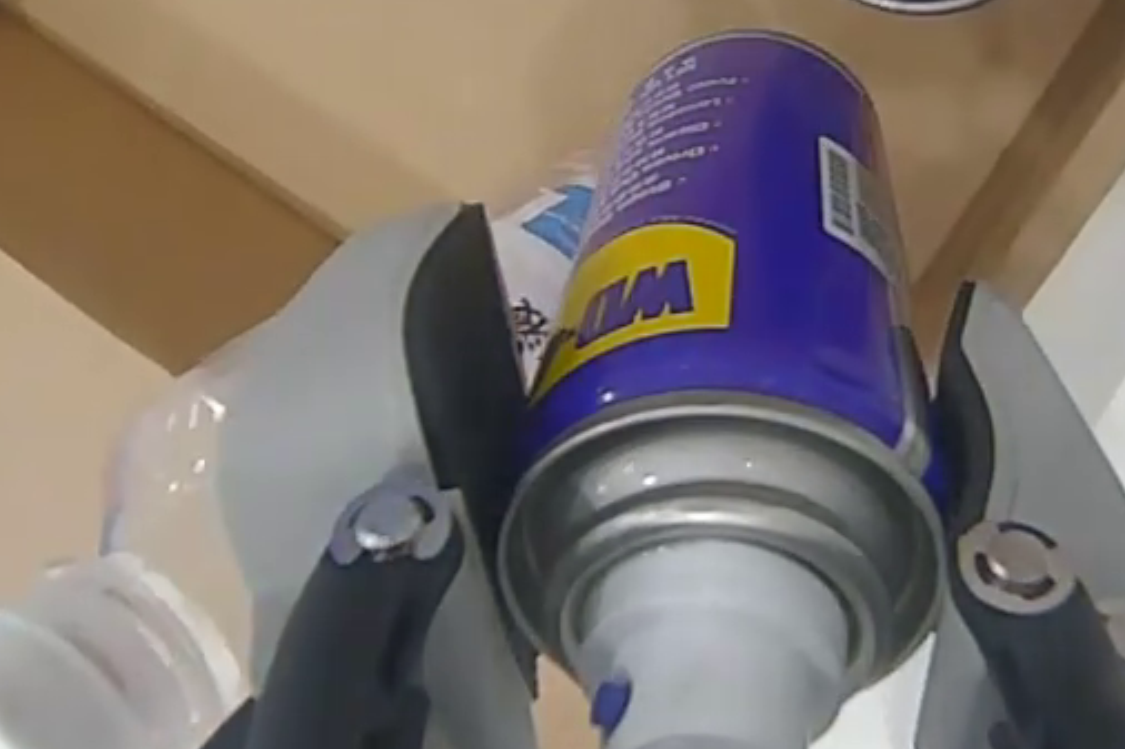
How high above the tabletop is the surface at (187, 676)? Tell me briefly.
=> It's 0.160 metres up.
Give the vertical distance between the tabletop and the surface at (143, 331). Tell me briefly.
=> Its height is 0.060 metres.
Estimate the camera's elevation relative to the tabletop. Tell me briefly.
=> The camera is at 0.232 metres.
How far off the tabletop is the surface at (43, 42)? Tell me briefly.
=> It's 0.000 metres up.
